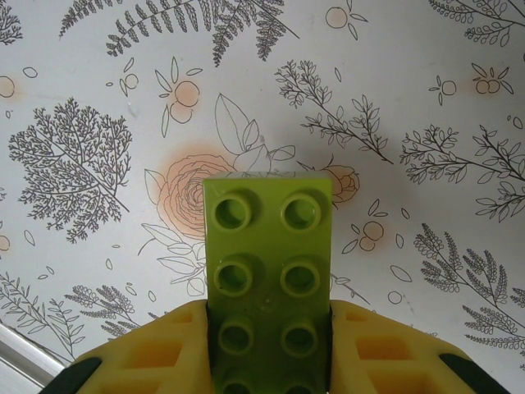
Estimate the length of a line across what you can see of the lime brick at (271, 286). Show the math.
Real span ~ 3.1 cm
Edge pixels: (207, 286), (329, 286)
Span in pixels = 329 - 207 = 122 px
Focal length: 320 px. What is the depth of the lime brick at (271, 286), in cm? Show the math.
Distance from the camera = focal length * real span / span in pixels = 320 * 3.1 / 122 = 8.1 cm
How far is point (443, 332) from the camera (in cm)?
14.2
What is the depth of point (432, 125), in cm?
12.8
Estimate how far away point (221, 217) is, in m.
0.079
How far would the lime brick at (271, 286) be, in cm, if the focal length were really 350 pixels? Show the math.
Distance from the camera = focal length * real span / span in pixels = 350 * 3.1 / 122 = 8.9 cm
